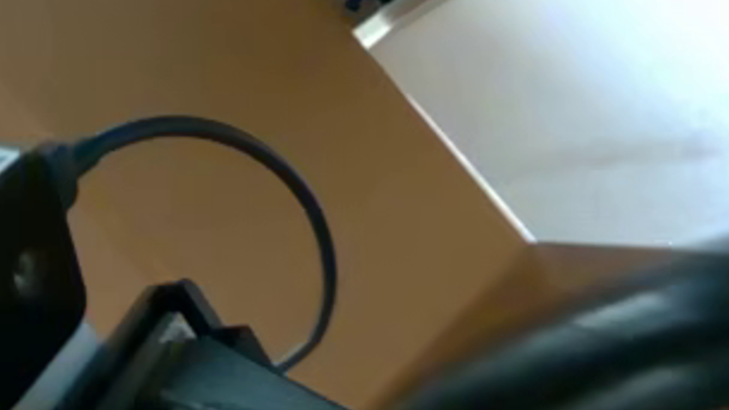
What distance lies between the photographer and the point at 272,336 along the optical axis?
40.81 inches

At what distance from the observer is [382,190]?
1101mm

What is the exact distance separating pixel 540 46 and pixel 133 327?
27.96 inches

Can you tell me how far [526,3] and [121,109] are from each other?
0.508 m

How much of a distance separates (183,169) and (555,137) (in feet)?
1.488

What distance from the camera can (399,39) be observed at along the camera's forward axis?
40.42 inches

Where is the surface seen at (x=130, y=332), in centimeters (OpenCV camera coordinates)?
(-5.7, 3.2, 18.6)

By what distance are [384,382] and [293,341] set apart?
13.7 cm

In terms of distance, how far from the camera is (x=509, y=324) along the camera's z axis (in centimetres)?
102.0

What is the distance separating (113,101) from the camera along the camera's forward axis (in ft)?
3.202

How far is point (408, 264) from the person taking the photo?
110.8 cm

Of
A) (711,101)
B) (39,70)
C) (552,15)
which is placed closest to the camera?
(711,101)

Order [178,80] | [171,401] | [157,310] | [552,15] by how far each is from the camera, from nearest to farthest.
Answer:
[171,401] → [157,310] → [552,15] → [178,80]

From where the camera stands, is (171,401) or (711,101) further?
(711,101)

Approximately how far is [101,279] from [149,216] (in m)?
0.102

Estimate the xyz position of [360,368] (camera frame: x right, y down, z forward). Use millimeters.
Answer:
(-9, 218, 1075)

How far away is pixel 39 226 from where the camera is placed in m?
0.134

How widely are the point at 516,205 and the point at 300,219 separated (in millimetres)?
298

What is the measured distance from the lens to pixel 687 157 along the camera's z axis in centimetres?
79.3

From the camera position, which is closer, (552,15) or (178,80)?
(552,15)

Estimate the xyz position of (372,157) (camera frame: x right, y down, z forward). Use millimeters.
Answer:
(7, -67, 1100)

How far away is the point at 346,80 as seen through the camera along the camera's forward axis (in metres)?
1.094

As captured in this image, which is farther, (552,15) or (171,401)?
(552,15)
